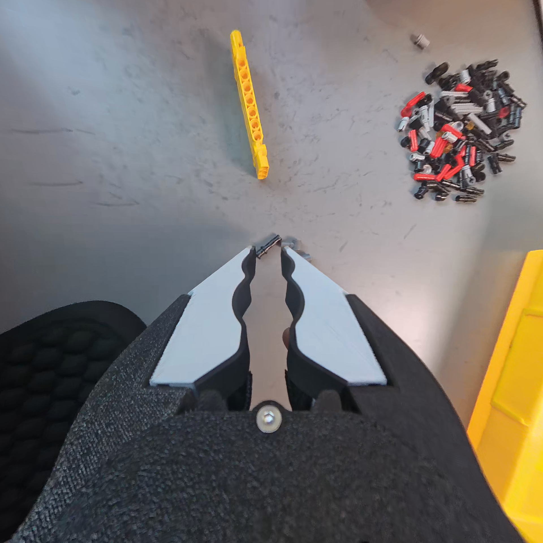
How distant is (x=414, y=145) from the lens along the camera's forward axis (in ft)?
0.606

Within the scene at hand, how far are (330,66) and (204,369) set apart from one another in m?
0.230

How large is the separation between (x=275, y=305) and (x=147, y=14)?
0.234 metres

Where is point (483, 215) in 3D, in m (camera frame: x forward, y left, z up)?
(0.197, -0.183, 0.049)

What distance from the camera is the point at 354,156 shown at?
185 mm

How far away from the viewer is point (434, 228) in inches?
7.63

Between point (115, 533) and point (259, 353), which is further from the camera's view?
point (259, 353)

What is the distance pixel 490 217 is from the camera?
198 millimetres

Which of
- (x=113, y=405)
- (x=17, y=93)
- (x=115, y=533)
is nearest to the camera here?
(x=115, y=533)

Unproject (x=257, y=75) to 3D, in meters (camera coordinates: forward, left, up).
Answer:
(0.175, 0.011, 0.150)

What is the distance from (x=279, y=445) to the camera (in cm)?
4.8

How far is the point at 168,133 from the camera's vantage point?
170mm

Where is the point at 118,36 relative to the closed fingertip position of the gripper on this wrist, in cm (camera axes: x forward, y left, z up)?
(1.1, 11.0, 15.5)

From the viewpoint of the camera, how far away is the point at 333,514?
0.039 metres

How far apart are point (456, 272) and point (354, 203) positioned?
10.9cm

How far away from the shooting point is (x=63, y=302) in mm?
169

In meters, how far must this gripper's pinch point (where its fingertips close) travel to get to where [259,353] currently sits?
0.087

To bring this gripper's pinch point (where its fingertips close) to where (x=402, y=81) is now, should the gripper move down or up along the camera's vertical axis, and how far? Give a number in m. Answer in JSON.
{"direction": "up", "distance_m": 0.140}

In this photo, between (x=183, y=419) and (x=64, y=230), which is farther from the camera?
(x=64, y=230)

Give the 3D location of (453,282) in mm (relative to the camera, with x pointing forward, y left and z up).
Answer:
(197, -158, -10)

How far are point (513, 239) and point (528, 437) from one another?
0.501ft

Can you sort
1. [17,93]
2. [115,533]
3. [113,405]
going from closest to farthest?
[115,533] < [113,405] < [17,93]

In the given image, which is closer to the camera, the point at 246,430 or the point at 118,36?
the point at 246,430

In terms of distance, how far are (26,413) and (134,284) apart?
10.4 cm

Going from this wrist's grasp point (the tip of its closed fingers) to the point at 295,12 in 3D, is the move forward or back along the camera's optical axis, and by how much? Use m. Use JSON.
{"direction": "forward", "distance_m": 0.022}

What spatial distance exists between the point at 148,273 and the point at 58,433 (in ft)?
0.390

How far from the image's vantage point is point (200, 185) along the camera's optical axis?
0.175 meters
